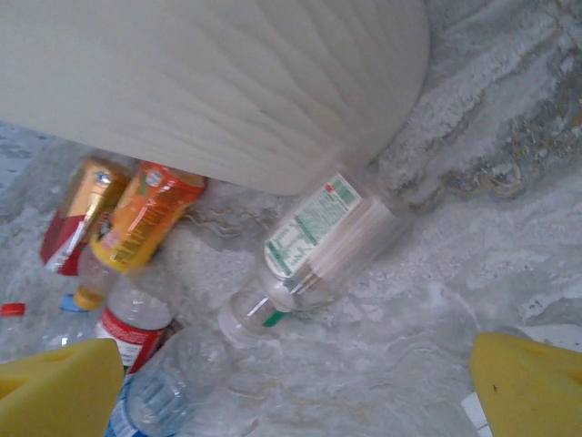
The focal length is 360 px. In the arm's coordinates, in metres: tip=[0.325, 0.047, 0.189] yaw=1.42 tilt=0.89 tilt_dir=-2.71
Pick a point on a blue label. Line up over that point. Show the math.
Blue label: at (120, 421)
Spot straight below the gripper: (443, 328)
Error right in the image ≈ -0.249 m
Error up in the image ≈ -0.072 m
Image right, in the arm's axes = (cos(yaw), sin(yaw)) = (cos(1.42), sin(1.42)) = (0.150, 0.989)
Image up, in the arm's axes = (-sin(yaw), cos(yaw)) = (-0.989, 0.150)
Move = error right × image right + error up × image up = -0.249 × (0.150, 0.989) + (-0.072) × (-0.989, 0.150) = (0.034, -0.257) m
Goal = tip + move = (0.325, 0.047) + (0.034, -0.257) = (0.359, -0.210) m
Distance to move = √(0.034² + (-0.257)²) = 0.259 m
Lined up before the move (within 0.02 m)? 0.259 ≥ 0.02, so no
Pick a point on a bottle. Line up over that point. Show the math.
Bottle: at (160, 398)
Spot straight below the gripper: (443, 328)
Error right in the image ≈ -0.227 m
Error up in the image ≈ -0.057 m
Image right, in the arm's axes = (cos(yaw), sin(yaw)) = (cos(1.42), sin(1.42)) = (0.150, 0.989)
Image up, in the arm's axes = (-sin(yaw), cos(yaw)) = (-0.989, 0.150)
Move = error right × image right + error up × image up = -0.227 × (0.150, 0.989) + (-0.057) × (-0.989, 0.150) = (0.022, -0.233) m
Goal = tip + move = (0.325, 0.047) + (0.022, -0.233) = (0.347, -0.186) m
Distance to move = √(0.022² + (-0.233)²) = 0.234 m
Lined up before the move (within 0.02 m)? 0.234 ≥ 0.02, so no
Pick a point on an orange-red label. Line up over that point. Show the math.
Orange-red label: at (158, 195)
Spot straight below the gripper: (443, 328)
Error right in the image ≈ -0.227 m
Error up in the image ≈ 0.122 m
Image right, in the arm's axes = (cos(yaw), sin(yaw)) = (cos(1.42), sin(1.42)) = (0.150, 0.989)
Image up, in the arm's axes = (-sin(yaw), cos(yaw)) = (-0.989, 0.150)
Move = error right × image right + error up × image up = -0.227 × (0.150, 0.989) + 0.122 × (-0.989, 0.150) = (-0.155, -0.206) m
Goal = tip + move = (0.325, 0.047) + (-0.155, -0.206) = (0.170, -0.159) m
Distance to move = √((-0.155)² + (-0.206)²) = 0.258 m
Lined up before the move (within 0.02 m)? 0.258 ≥ 0.02, so no
